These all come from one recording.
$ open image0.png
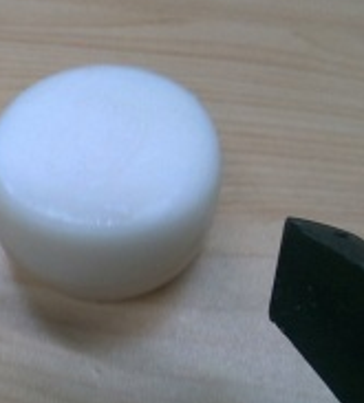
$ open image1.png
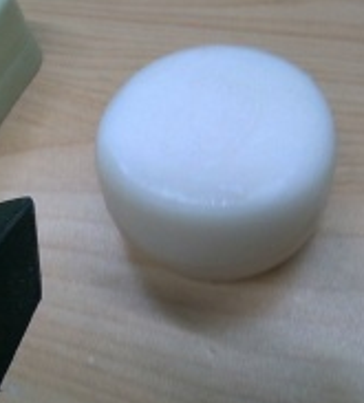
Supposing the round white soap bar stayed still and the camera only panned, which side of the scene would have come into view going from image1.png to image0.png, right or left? right
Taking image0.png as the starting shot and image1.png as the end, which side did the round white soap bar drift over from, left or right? left
